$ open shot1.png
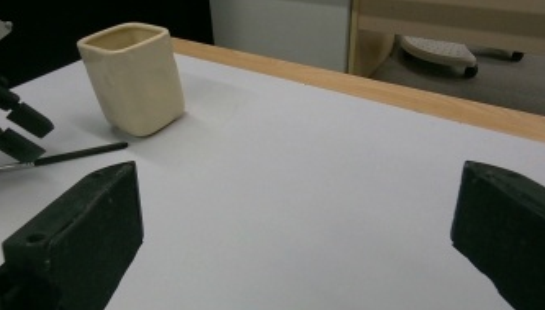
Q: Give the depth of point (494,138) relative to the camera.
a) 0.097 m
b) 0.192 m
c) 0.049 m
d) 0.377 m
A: d
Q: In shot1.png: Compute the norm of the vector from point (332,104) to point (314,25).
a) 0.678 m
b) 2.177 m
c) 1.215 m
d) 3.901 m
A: c
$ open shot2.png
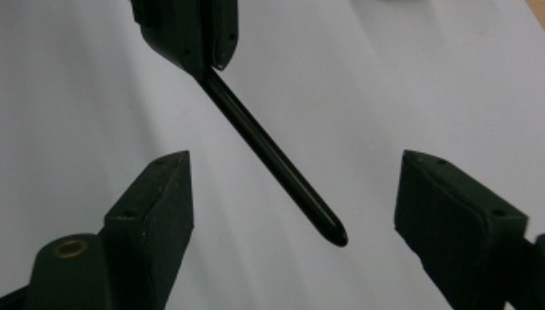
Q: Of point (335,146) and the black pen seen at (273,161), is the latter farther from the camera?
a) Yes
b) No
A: b
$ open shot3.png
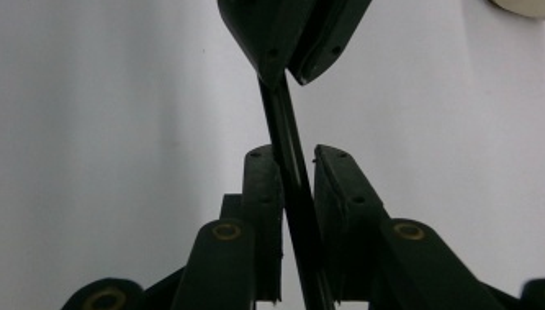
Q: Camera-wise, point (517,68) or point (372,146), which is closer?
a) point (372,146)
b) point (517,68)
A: a
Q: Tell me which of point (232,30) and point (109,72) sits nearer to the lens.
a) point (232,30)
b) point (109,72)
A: a
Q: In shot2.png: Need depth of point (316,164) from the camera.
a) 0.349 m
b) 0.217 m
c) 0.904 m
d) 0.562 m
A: b
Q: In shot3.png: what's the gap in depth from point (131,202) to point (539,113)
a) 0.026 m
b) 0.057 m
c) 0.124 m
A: c
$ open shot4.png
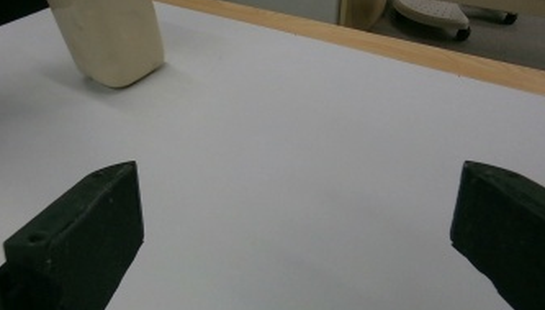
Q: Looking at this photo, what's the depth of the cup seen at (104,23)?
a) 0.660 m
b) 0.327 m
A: b
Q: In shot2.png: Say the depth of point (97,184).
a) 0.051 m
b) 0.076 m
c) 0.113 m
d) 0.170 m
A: d
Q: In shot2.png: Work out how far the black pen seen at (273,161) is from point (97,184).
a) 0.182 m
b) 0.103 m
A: b
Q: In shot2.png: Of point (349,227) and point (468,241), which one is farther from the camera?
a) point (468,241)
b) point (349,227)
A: b
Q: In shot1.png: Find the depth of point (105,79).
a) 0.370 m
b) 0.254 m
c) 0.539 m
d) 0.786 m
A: a
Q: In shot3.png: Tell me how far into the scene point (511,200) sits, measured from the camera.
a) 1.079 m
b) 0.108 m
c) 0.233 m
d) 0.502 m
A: c
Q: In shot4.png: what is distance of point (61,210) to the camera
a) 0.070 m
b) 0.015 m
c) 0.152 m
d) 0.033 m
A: a
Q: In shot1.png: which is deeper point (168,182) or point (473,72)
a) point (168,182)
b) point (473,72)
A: b
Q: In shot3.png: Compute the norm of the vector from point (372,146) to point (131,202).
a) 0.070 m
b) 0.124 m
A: b
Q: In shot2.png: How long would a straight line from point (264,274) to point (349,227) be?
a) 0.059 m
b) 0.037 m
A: a
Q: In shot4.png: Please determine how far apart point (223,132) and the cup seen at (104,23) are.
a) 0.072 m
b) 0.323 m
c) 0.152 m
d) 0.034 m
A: c
